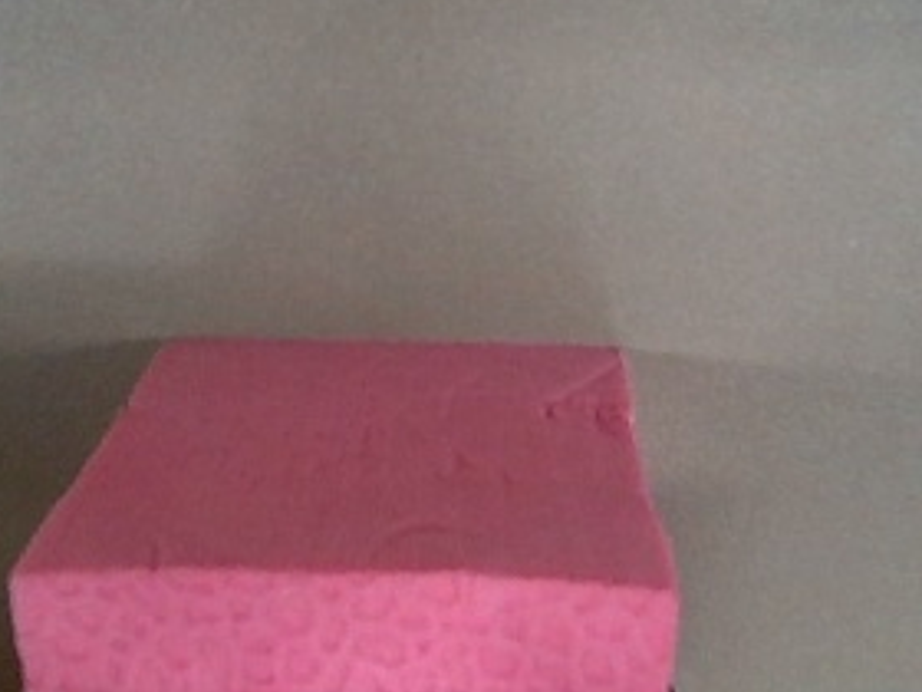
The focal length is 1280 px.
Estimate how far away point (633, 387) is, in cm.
16.4
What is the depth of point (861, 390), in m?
0.163
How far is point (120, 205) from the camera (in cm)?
15.8
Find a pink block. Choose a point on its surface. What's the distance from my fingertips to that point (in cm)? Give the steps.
Where the fingertips would meet: at (375, 664), depth ~ 16.4 cm
Pink block: at (344, 607), depth ~ 10.8 cm
Forward = object depth - fingertip depth = 10.8 - 16.4 = -5.6 cm
Right of the fingertips ~ 0.1 cm
Down from the fingertips ~ -2.5 cm
Total distance = sqrt(forward**2 + right**2 + down**2) = sqrt((-5.6)**2 + 0.1**2 + (-2.5)**2) = 6.1 cm
